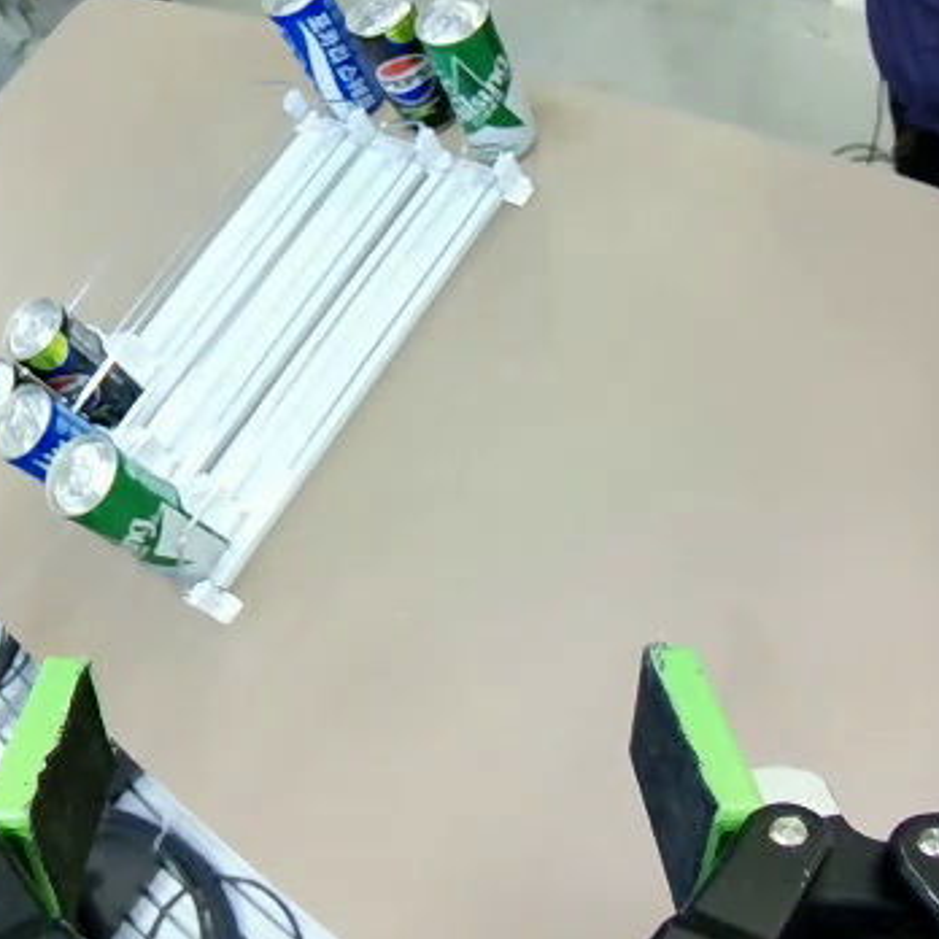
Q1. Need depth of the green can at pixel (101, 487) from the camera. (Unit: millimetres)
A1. ~545 mm

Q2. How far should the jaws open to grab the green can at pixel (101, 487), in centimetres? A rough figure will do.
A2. ~5 cm

